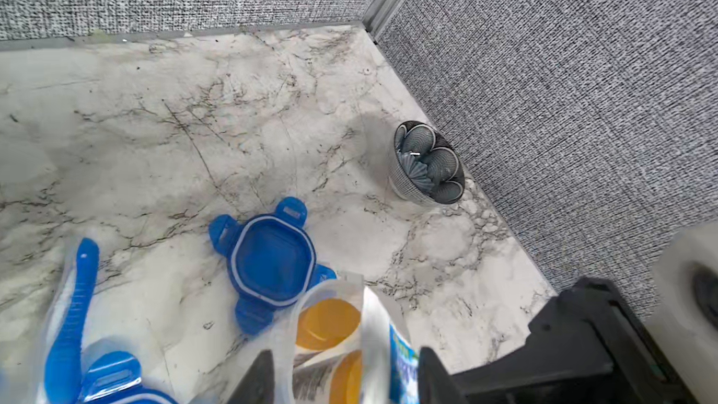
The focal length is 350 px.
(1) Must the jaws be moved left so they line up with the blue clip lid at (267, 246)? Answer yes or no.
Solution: Yes
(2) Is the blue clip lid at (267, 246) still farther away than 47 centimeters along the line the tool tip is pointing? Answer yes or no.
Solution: No
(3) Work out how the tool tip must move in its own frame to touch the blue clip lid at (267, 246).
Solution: 6.8 centimeters left, 12.4 centimeters down, 20.0 centimeters forward
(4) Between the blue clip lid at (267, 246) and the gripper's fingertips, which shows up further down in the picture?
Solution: The gripper's fingertips
